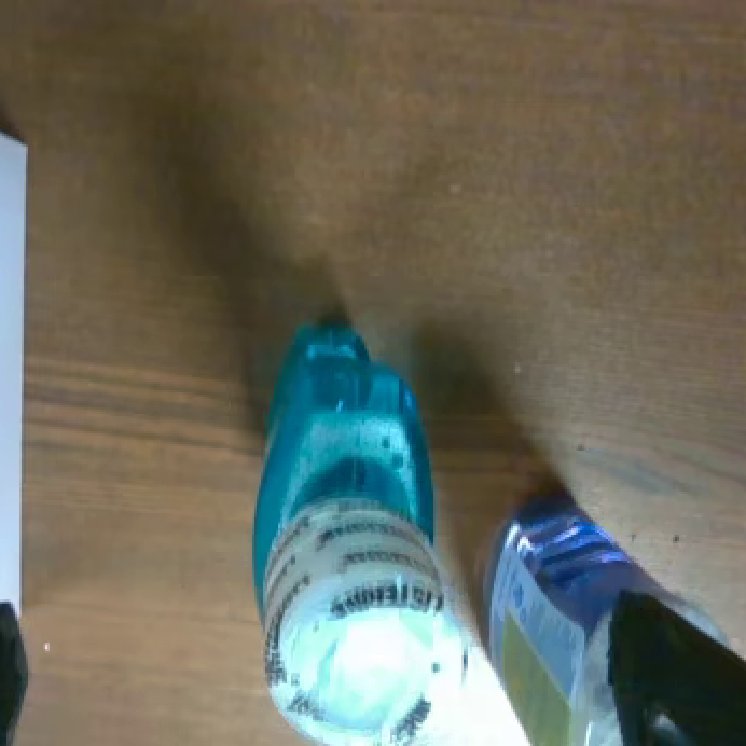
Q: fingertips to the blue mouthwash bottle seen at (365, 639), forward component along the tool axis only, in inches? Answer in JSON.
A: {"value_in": 0.2}
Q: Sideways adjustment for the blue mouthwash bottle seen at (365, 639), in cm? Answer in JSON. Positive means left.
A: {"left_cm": -1.1}
